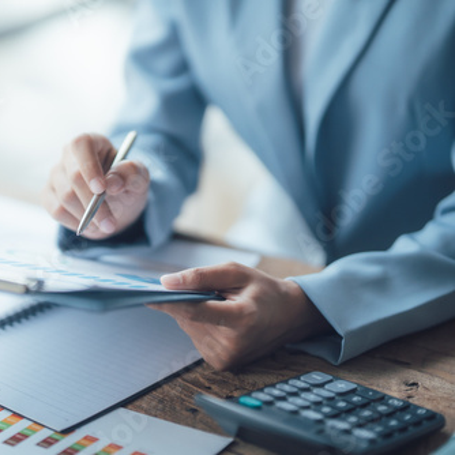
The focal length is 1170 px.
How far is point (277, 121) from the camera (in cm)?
116.9
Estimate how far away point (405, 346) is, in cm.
94.7
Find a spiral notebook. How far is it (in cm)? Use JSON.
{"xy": [6, 342], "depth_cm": 93.8}
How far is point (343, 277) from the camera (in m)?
0.95
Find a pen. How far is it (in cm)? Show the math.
Pixel: (101, 195)
Endpoints: (78, 234), (134, 131)
Size in pixels = sqrt((134 - 78)^2 + (234 - 131)^2) = 117 px
Real size ≈ 9.9 cm
Distance = focal length * real size / size in pixels = 1170 * 9.9 / 117 = 99.0 cm
